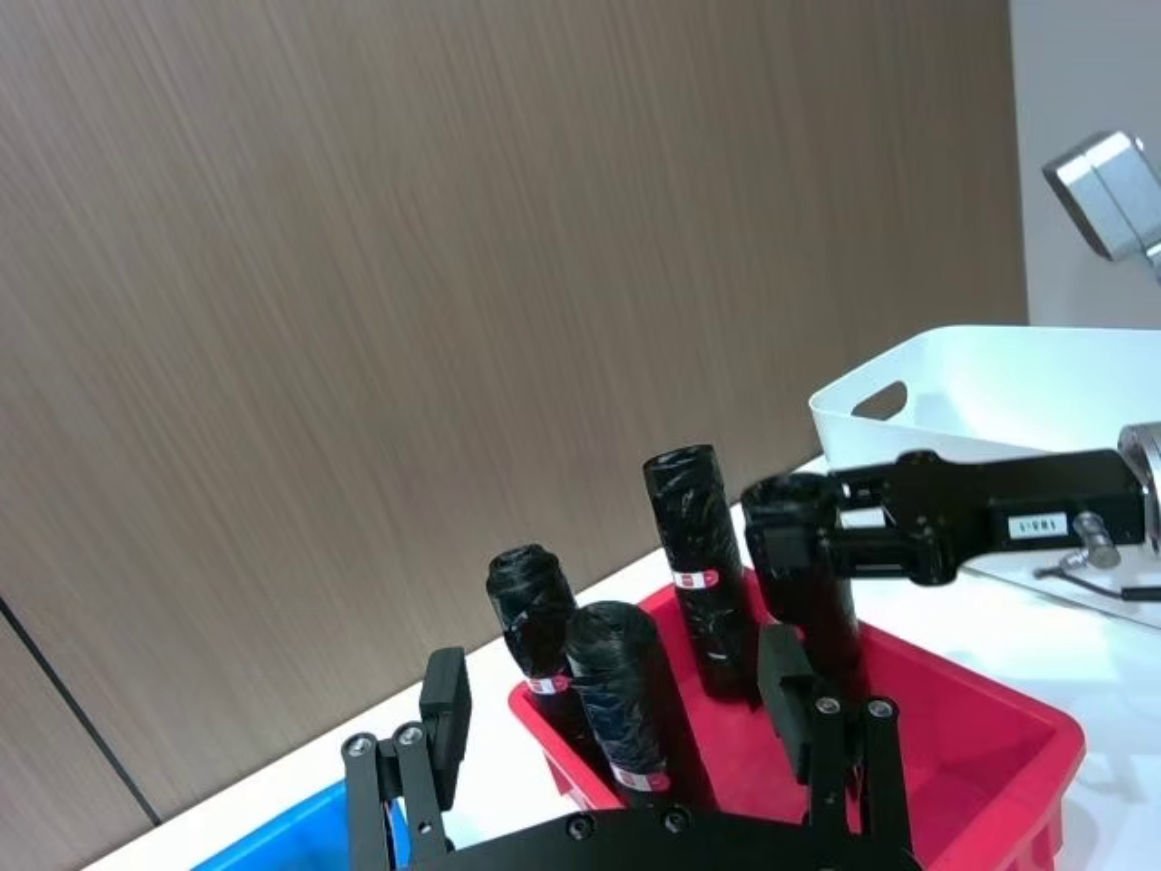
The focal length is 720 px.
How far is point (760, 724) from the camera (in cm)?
43.4
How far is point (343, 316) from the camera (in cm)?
50.7
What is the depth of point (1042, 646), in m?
0.430
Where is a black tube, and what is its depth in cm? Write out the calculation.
Location: (623, 675)
Opposite edges: (592, 727), (680, 696)
Apparent span = √((680 - 592)² + (727 - 696)²) = 93 px
Actual span ≈ 4.0 cm
Distance = focal length × actual span / apparent span = 720 × 4.0 / 93 = 31.0 cm
